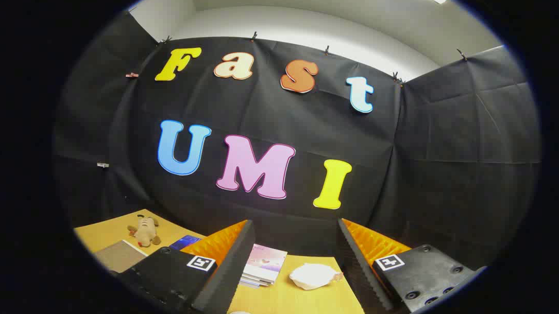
the spot at column 394, row 156 or the spot at column 364, row 36 farther away - the spot at column 364, row 36
the spot at column 388, row 193 z distance from camera - 807 millimeters
the spot at column 392, row 60 behind the spot at column 433, row 141 (depth) - 369 millimeters
camera range to the spot at column 406, row 57 - 972 millimeters
depth reading for the spot at column 414, row 191 - 661 millimeters
the spot at column 433, row 141 / the spot at column 392, row 60 distance - 951 millimeters
real distance the spot at column 364, row 36 to the spot at column 394, row 156 - 1249 millimeters
